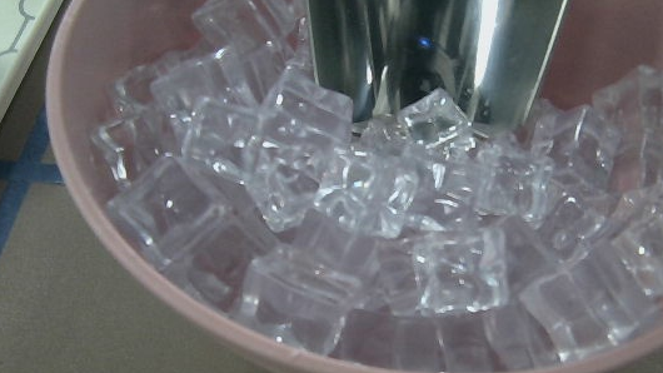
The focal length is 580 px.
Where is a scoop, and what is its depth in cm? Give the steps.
Pixel: (414, 15)
Endpoints: (312, 32), (557, 32)
Span in pixels = 557 - 312 = 245 px
True span ≈ 7.8 cm
Depth = focal length · true span / span in pixels = 580 · 7.8 / 245 = 18.5 cm
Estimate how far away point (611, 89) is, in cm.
20.8
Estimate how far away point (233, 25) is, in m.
0.20
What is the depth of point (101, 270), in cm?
22.5
